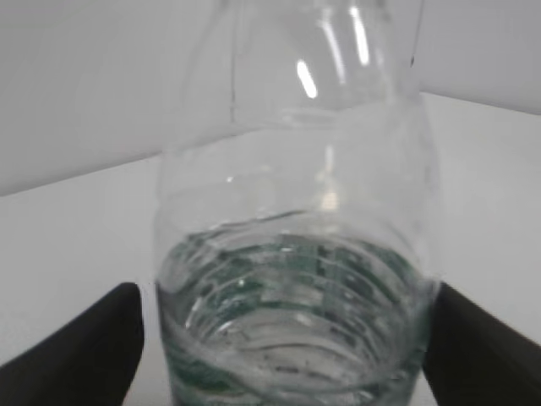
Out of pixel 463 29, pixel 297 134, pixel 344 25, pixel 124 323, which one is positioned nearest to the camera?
pixel 124 323

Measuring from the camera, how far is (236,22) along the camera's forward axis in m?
0.416

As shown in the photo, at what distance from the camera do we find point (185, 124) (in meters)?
0.413

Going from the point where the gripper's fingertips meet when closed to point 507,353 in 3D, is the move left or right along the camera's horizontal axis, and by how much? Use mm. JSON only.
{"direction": "right", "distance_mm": 43}

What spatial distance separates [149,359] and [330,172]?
23.7cm

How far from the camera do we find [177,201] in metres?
0.317

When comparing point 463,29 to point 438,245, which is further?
point 463,29

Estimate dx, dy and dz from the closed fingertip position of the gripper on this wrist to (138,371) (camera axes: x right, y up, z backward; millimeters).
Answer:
(-59, -43, -60)

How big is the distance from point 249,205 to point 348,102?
1.040 ft

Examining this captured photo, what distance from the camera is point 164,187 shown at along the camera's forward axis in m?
0.336

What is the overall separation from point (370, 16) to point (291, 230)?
0.396 metres

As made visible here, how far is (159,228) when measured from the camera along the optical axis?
28.3cm

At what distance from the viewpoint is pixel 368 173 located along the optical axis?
1.233ft

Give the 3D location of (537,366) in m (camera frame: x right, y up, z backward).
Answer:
(0.049, -0.032, -0.076)

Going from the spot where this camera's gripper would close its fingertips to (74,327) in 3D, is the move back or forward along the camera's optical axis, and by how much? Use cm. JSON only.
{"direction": "back", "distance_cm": 2.8}

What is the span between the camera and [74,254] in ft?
0.829

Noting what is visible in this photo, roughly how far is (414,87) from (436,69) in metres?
0.041

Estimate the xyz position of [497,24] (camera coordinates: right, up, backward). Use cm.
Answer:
(31.3, 22.7, -57.8)

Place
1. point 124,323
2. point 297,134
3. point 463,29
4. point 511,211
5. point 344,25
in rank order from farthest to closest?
point 463,29, point 344,25, point 297,134, point 511,211, point 124,323

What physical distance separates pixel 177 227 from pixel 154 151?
13.6 centimetres

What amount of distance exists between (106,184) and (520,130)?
466mm

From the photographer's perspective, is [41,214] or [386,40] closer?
[41,214]

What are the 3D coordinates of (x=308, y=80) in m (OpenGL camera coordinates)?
(0.046, 0.133, -0.512)

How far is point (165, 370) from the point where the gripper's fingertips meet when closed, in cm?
8.8

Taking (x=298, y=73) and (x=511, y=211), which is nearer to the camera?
(x=511, y=211)

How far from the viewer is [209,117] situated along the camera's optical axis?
42.9 centimetres

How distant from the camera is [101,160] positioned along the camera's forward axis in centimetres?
36.4
